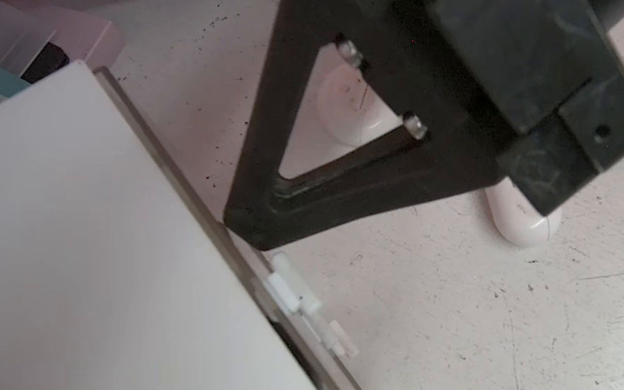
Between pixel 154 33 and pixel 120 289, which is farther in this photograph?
pixel 154 33

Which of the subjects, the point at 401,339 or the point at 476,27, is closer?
the point at 476,27

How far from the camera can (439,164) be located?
11.9cm

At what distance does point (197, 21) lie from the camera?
35.4cm

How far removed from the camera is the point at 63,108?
0.503 ft

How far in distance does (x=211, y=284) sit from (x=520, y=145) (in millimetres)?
79

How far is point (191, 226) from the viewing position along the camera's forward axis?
13.4 centimetres

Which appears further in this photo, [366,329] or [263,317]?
[366,329]

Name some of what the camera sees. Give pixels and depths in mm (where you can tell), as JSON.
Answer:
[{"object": "tiny white knobs", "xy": [302, 304]}, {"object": "drawer cabinet", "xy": [28, 318], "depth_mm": 132}]

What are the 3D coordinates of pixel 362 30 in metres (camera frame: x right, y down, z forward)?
(0.012, -0.033, 0.108)

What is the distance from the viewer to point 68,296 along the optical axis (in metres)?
0.132

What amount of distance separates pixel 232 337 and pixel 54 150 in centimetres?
6.7

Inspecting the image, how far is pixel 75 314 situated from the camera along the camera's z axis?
5.12 inches

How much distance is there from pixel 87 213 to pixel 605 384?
23.5 cm

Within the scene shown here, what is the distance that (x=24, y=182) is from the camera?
0.146m

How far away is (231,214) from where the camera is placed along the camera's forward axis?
14.7 centimetres

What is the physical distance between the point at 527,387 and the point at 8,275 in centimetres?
21.2

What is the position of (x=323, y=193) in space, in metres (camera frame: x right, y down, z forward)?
(0.004, 0.000, 0.141)
